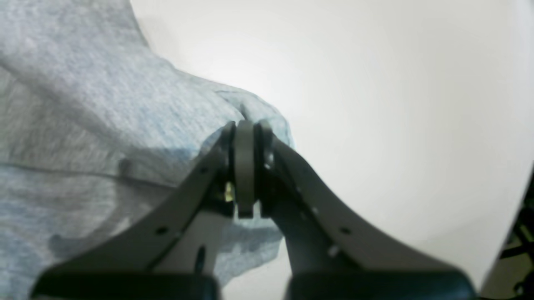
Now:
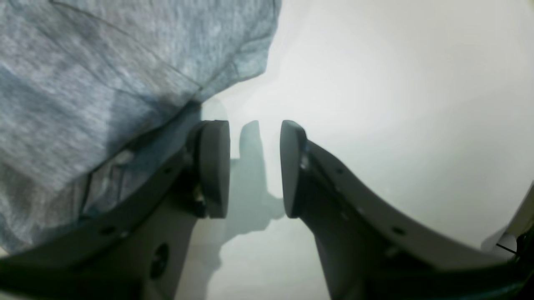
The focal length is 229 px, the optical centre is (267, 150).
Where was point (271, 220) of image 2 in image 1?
out of view
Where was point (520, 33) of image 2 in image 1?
[424, 201]
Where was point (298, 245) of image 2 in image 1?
out of view
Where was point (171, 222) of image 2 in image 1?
on the gripper
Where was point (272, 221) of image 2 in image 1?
out of view
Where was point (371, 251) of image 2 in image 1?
on the gripper
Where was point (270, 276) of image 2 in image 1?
out of view
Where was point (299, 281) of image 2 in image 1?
out of view
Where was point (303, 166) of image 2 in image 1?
on the gripper
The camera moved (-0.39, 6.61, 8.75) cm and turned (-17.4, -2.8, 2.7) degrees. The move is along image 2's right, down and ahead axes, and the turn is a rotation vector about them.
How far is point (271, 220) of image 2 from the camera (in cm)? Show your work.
Same point in image 1: out of view, so can't triangulate
Estimated depth ≈ 18.4 cm
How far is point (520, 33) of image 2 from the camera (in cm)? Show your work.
Same point in image 1: (424, 201)
Lens distortion: too large to triangulate
Estimated depth ≈ 18.3 cm
